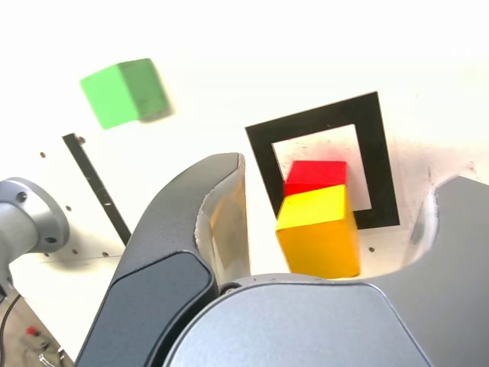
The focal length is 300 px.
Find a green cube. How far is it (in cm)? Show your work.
Location: (124, 92)
Edge pixels: (92, 107), (158, 81)
Apparent size = √((158 - 92)² + (107 - 81)²) = 71 px
True size ≈ 5.4 cm
Depth = focal length · true size / apparent size = 300 · 5.4 / 71 = 22.8 cm
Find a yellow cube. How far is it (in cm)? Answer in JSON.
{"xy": [316, 225], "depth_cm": 16.4}
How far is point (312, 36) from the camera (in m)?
0.193
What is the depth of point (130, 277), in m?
0.070
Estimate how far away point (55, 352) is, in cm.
209.0
